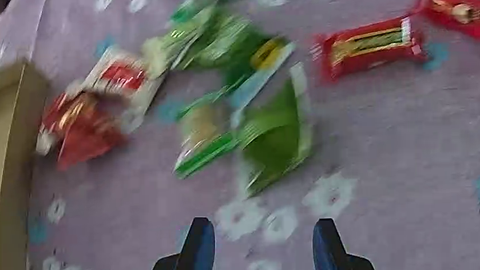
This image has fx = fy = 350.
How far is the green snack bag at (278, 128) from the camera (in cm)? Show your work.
Physical size ~ 3.8 cm
Opposite edges: (236, 134), (310, 125)
Size in the image = sqrt((310 - 236)**2 + (134 - 125)**2) = 75 px
Depth = focal length * physical size / size in the image = 350 * 3.8 / 75 = 17.7 cm
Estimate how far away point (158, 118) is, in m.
0.229
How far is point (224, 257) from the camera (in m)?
0.181
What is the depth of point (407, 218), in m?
0.160
